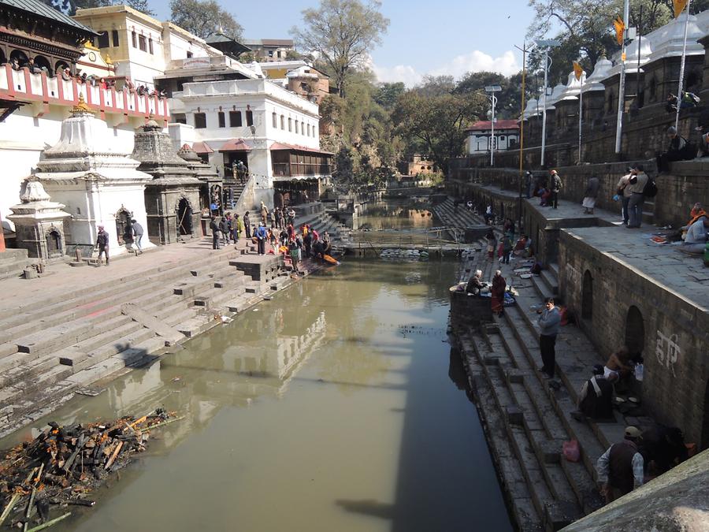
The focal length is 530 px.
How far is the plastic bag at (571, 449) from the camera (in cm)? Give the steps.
Opposite edges: (571, 439), (571, 462)
Actual span ≈ 28.3 cm
Span in the image = 462 - 439 = 23 px
Depth = focal length * actual span / span in the image = 530 * 28.3 / 23 = 652.1 cm
